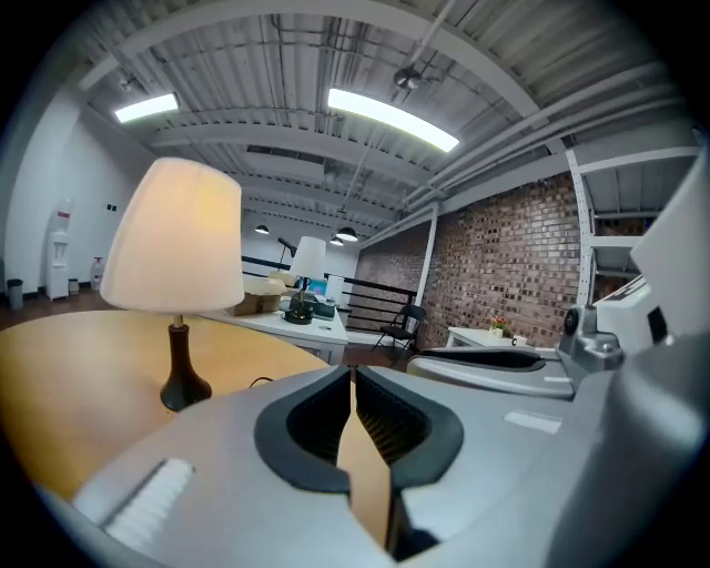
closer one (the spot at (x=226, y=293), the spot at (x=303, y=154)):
The spot at (x=226, y=293)
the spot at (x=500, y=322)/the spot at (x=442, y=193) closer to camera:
The spot at (x=500, y=322)
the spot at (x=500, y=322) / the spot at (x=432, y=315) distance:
1.2 metres
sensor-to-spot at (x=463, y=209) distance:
2.1 metres
